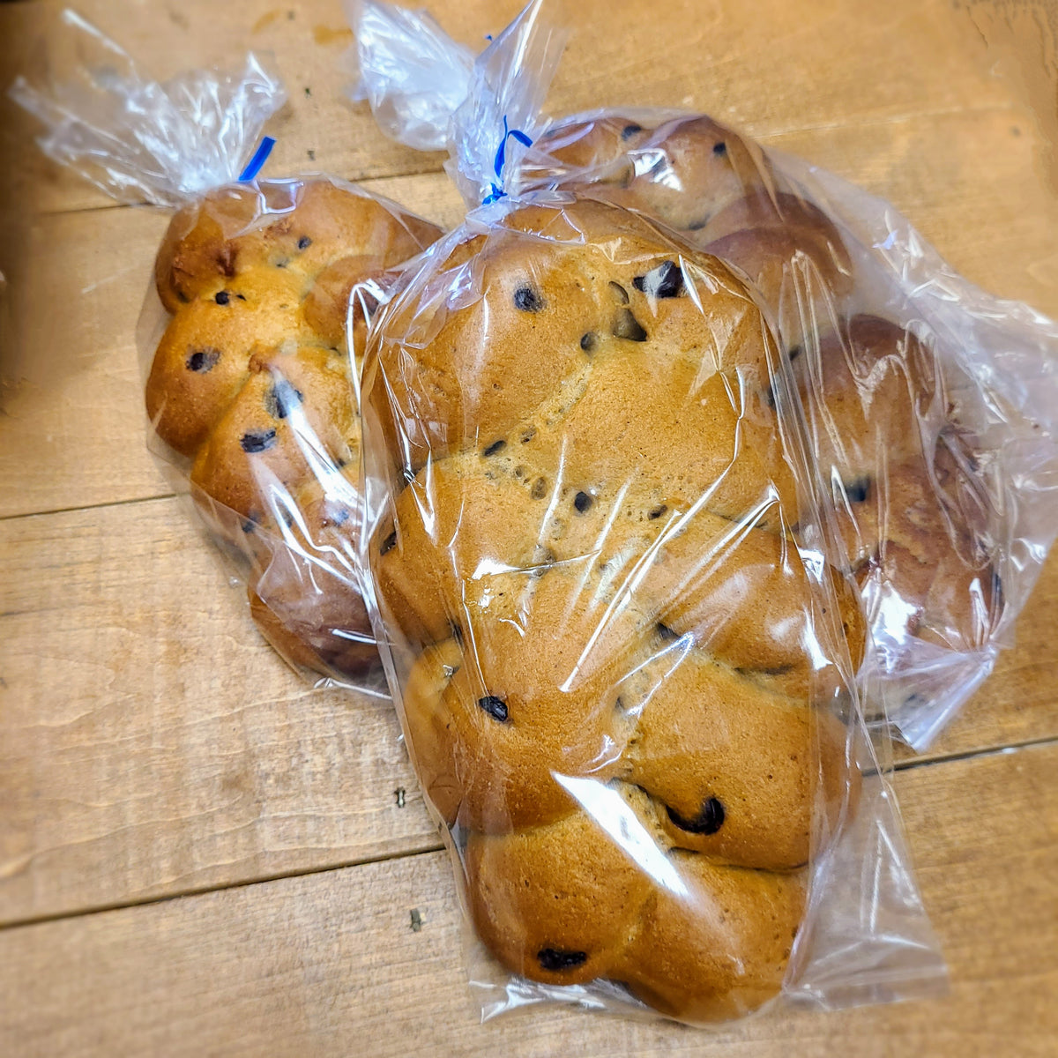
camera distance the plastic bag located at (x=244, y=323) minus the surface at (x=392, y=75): -8.0 cm.
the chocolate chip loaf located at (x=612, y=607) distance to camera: 38.8 cm.
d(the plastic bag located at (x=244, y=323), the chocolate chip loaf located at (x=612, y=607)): 17.7 cm.
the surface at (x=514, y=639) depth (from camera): 38.9 cm.
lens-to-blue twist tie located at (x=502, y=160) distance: 47.3 cm.
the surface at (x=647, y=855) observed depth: 38.6 cm.
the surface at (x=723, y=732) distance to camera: 38.1 cm.
